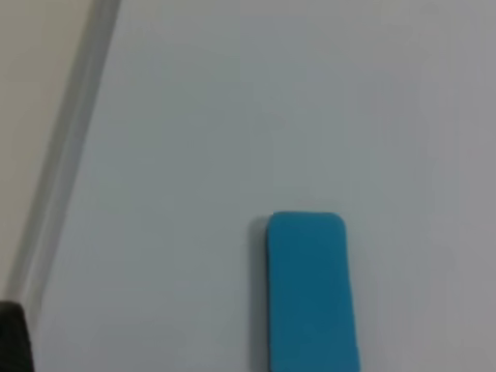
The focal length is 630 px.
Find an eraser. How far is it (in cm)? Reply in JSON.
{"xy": [312, 303], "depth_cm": 34.2}
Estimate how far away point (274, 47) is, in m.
0.489
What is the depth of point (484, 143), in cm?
45.2
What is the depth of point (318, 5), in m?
0.519
